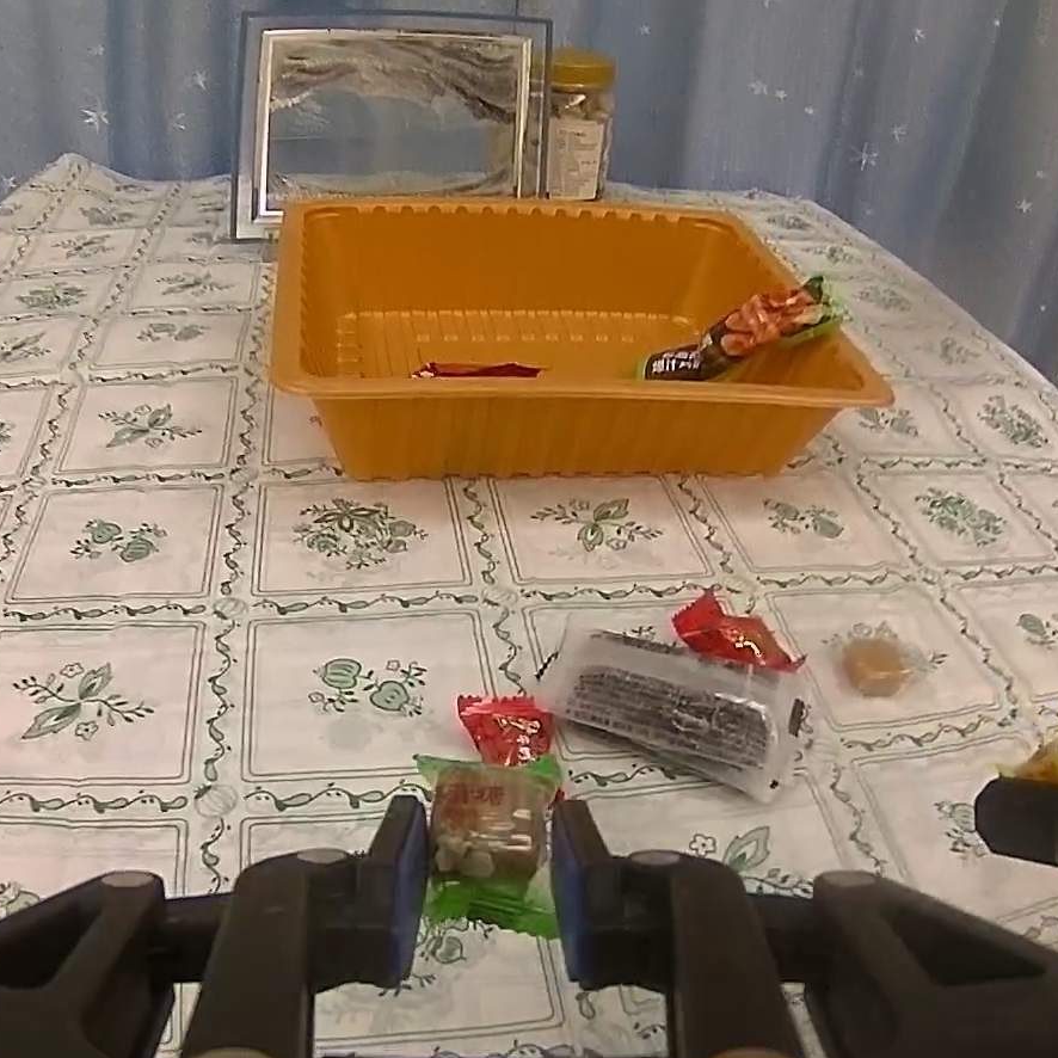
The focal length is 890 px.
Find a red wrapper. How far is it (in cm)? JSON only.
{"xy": [719, 635], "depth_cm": 30.7}
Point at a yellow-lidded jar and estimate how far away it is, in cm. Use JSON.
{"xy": [579, 74], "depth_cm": 59.3}
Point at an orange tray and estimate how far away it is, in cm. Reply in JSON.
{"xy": [387, 290], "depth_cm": 49.1}
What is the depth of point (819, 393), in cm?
36.0
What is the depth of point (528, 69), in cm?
54.5
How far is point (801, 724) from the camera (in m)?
0.300
